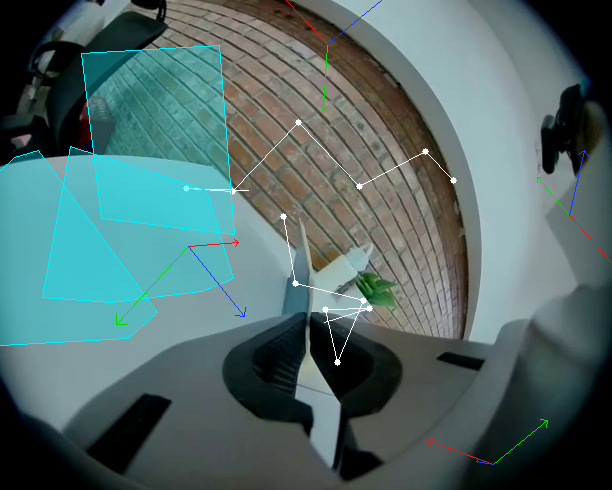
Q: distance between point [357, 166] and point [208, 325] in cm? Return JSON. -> {"estimate_cm": 55.2}
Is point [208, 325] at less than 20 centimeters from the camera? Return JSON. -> {"estimate": true}
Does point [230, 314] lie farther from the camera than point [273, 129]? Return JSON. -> {"estimate": false}
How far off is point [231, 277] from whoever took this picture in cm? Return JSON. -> {"estimate_cm": 20.8}
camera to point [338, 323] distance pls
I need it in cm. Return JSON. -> {"estimate_cm": 8.5}
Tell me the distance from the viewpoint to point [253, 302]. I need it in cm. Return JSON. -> {"estimate_cm": 20.9}
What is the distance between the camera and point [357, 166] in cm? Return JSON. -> {"estimate_cm": 44.3}
